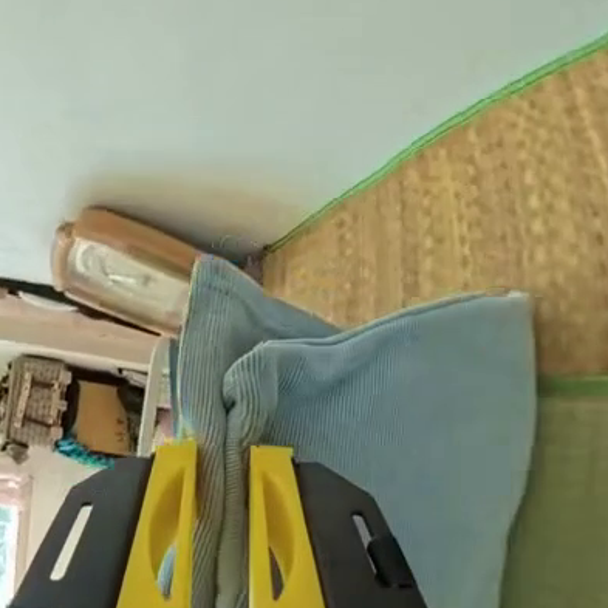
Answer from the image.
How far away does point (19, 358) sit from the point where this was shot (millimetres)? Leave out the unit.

1977

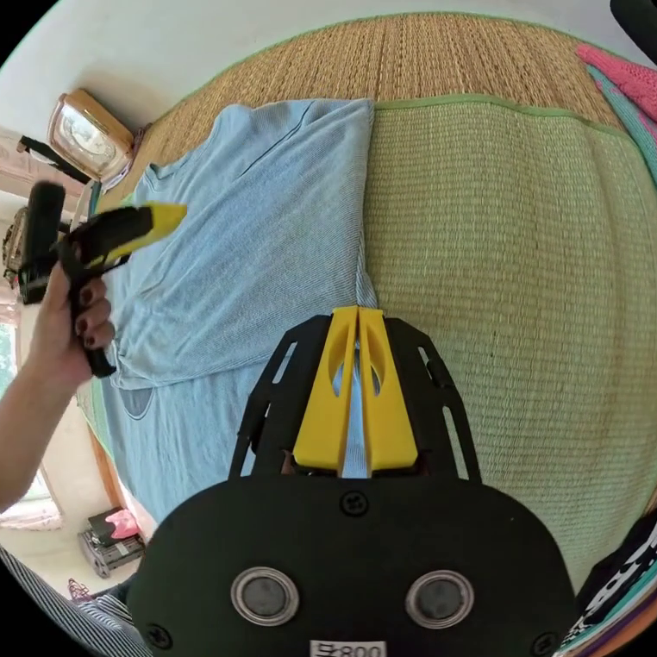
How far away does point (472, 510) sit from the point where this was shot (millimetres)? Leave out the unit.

40

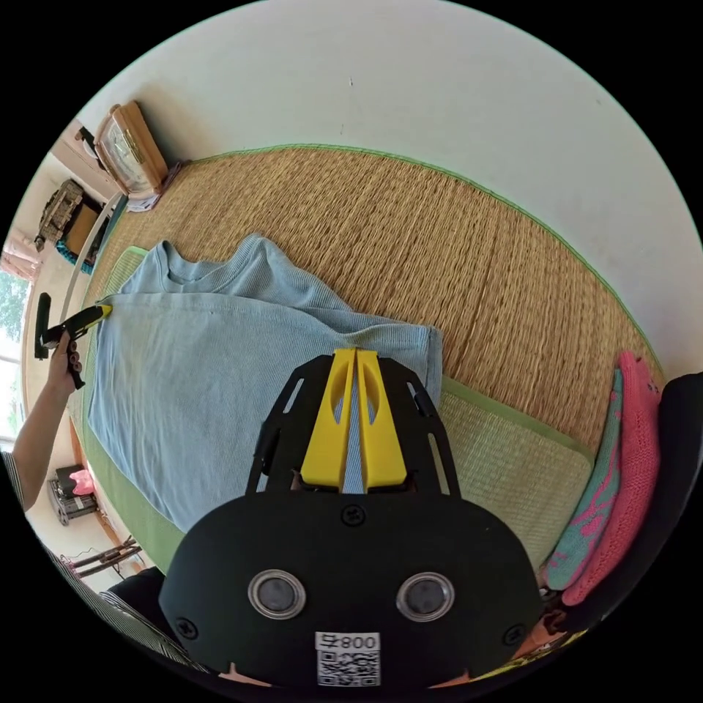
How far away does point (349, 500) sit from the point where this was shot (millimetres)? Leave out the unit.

48

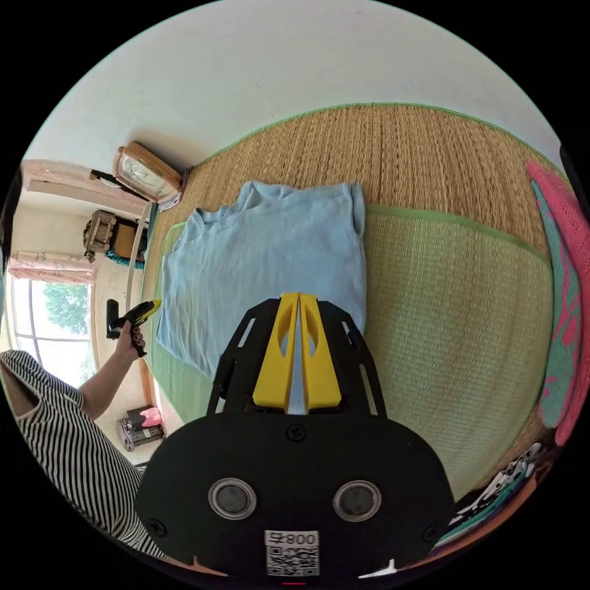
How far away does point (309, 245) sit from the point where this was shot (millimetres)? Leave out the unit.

245

